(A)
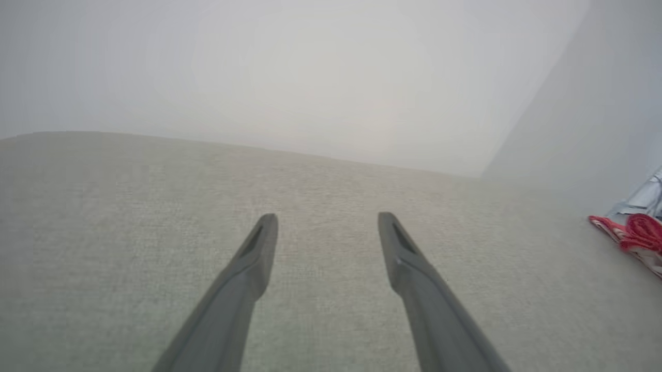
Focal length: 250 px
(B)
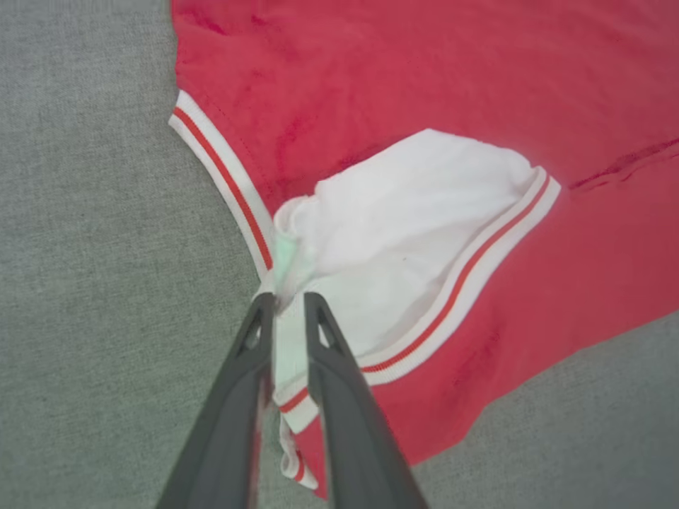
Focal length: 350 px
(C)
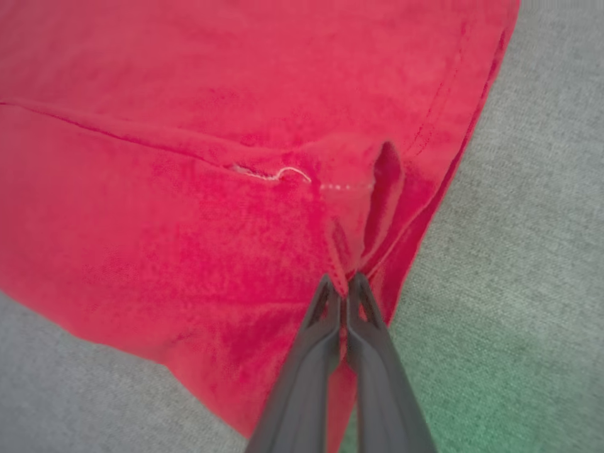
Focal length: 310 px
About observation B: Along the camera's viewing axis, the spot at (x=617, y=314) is 20.6 centimeters out.
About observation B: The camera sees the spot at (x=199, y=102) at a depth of 14.7 centimeters.
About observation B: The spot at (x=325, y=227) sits 14.1 centimeters from the camera.
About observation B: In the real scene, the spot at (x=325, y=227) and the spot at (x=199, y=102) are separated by 8.1 centimeters, point to point.
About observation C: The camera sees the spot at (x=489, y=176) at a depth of 11.2 centimeters.
